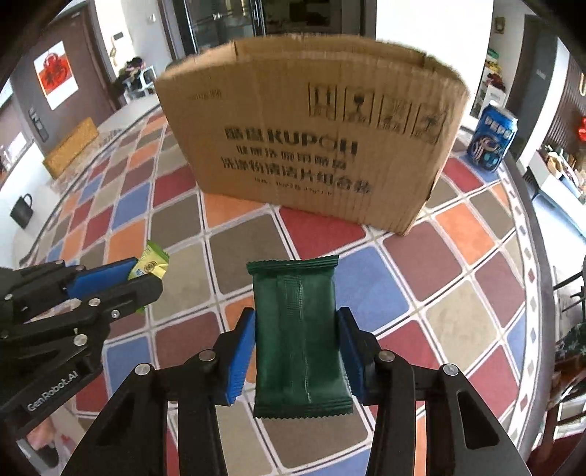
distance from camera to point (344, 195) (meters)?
0.180
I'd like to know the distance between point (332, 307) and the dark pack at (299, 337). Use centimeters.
2.2
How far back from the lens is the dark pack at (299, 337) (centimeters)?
10.6
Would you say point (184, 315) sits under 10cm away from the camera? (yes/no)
No
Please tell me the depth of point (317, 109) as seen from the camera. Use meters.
0.117
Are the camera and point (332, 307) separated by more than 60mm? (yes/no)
Yes
